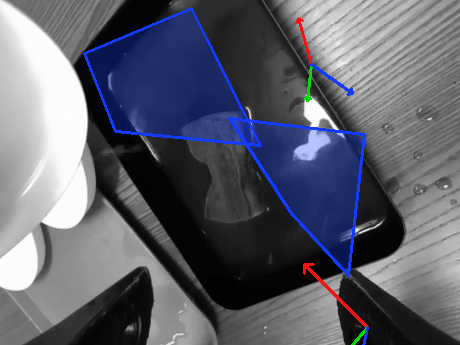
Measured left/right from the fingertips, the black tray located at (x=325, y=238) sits 7 centimeters right.
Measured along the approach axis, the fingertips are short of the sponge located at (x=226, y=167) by 17 centimeters.
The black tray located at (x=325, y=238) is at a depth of 28 centimeters.
